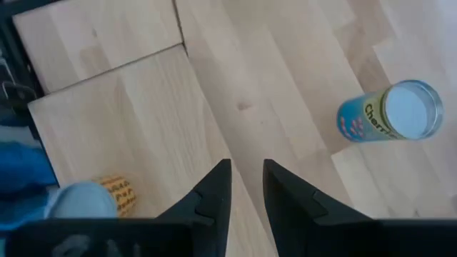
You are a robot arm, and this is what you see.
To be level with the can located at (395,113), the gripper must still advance 0.15 m.
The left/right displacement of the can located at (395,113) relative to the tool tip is 0.17 m to the right.
